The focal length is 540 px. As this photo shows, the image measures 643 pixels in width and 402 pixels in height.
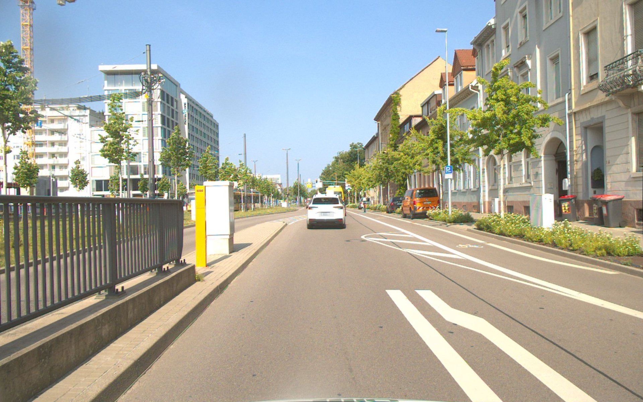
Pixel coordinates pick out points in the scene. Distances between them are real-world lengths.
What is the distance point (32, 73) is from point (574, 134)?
818 inches

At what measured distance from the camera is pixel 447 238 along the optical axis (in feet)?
65.4

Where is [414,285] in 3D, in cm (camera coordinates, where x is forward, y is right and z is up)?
(974, 157, -151)

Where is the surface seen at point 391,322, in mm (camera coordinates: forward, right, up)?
(6947, 831, -1522)

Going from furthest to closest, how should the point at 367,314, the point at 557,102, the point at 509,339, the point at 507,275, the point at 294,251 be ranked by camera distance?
1. the point at 557,102
2. the point at 294,251
3. the point at 507,275
4. the point at 367,314
5. the point at 509,339

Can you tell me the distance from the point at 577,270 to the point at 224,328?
336 inches

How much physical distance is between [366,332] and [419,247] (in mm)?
10707

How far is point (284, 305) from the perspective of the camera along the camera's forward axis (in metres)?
7.99

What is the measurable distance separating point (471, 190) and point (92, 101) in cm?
2571

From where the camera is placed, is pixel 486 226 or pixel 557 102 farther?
pixel 557 102

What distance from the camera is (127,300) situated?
5.60 m

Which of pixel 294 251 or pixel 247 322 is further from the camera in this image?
pixel 294 251

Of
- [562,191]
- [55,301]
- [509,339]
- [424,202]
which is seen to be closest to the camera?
[55,301]

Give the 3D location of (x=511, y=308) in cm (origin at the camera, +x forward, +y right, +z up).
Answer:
(786, 268, -154)

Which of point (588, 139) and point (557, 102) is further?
point (557, 102)

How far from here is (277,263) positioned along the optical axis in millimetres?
12905

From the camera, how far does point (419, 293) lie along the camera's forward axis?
9.01 meters

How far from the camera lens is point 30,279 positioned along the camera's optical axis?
4028 millimetres

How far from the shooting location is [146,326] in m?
5.94

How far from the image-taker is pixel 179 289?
764 cm

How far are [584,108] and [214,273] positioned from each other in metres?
18.1

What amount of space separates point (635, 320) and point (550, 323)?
4.27 ft

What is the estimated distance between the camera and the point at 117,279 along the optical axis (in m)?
5.73
